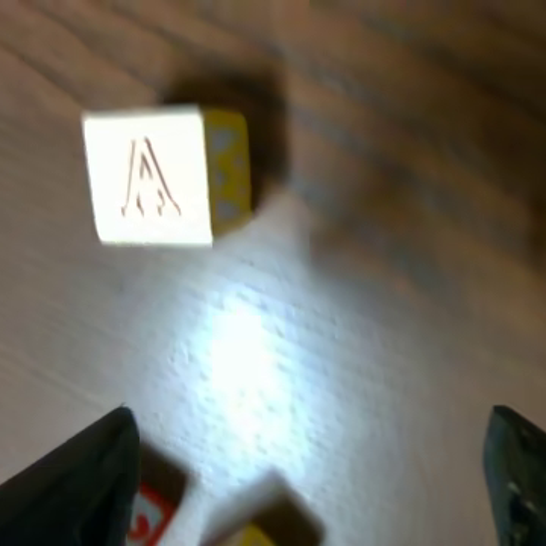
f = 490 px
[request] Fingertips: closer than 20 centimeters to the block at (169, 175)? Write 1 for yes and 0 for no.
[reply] 1
